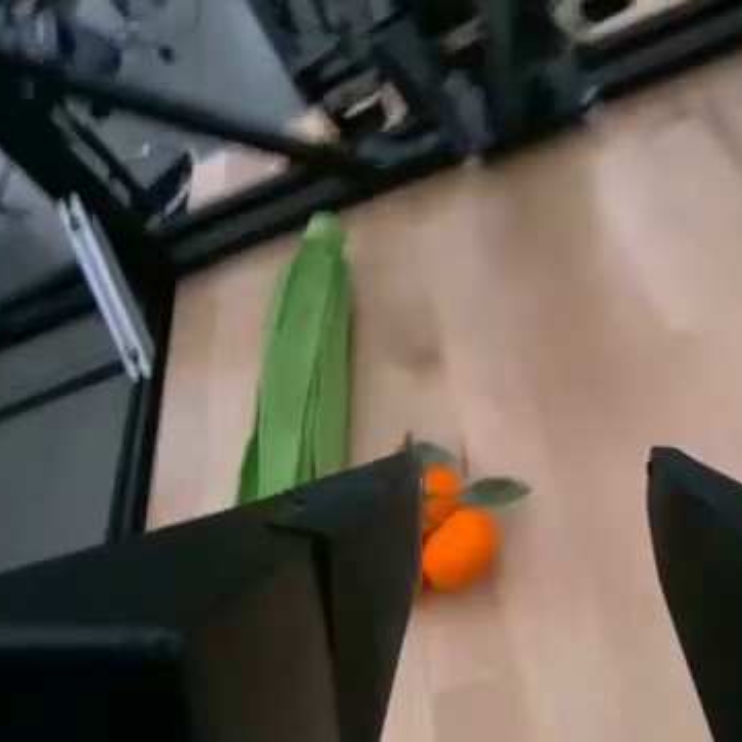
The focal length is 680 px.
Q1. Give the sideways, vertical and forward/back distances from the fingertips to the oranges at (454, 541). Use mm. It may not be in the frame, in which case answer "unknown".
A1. left by 20, down by 147 and forward by 199

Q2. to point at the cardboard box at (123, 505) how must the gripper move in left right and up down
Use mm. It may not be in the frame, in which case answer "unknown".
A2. unknown

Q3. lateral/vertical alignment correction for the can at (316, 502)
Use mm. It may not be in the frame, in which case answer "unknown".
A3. unknown

